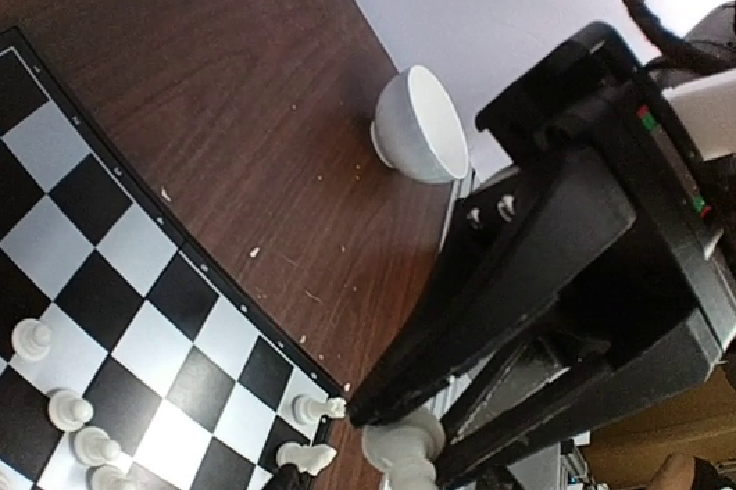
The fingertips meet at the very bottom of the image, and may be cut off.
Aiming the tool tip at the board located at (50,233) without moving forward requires 138 mm left and 26 mm up.
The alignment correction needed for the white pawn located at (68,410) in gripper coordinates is 121 mm left and 27 mm down.
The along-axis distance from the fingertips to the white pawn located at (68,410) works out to 37 mm.
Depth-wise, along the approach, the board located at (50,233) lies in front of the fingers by 79 mm.
